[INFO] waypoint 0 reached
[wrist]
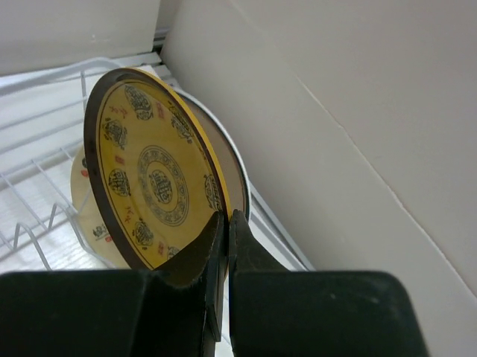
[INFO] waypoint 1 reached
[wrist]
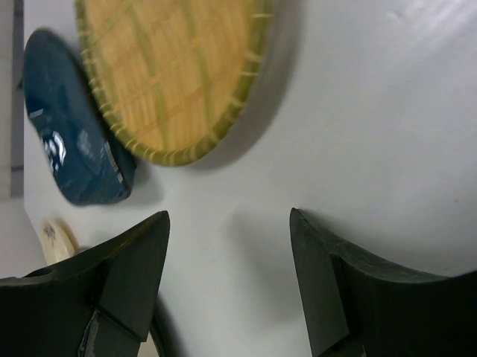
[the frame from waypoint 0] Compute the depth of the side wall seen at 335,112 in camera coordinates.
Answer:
352 millimetres.
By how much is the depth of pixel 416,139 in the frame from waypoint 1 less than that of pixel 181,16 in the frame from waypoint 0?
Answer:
357 millimetres.
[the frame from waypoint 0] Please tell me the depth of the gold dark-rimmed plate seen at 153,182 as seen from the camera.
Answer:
198 millimetres.
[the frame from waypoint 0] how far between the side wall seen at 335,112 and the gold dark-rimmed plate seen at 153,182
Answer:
247 millimetres.
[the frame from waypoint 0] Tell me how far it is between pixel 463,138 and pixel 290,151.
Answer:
204 millimetres.
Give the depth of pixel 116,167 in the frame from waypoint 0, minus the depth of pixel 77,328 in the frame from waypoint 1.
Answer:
147 millimetres.
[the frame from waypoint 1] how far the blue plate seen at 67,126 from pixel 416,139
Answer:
264 millimetres.
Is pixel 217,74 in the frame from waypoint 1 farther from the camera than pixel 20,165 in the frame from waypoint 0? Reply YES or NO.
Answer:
NO.
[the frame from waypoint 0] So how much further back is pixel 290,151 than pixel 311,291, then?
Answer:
391 millimetres.
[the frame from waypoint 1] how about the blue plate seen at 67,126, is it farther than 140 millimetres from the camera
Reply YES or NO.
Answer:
YES.
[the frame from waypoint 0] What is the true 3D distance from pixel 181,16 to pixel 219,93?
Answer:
136 millimetres.
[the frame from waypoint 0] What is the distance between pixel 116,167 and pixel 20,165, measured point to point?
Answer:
185 millimetres.
